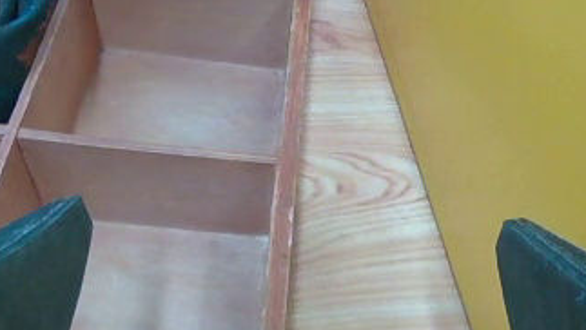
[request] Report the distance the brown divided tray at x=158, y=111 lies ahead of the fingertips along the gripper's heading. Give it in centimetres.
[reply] I'd say 10.8 centimetres.
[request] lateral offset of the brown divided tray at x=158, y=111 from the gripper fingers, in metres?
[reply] About 0.057 metres left, I think.
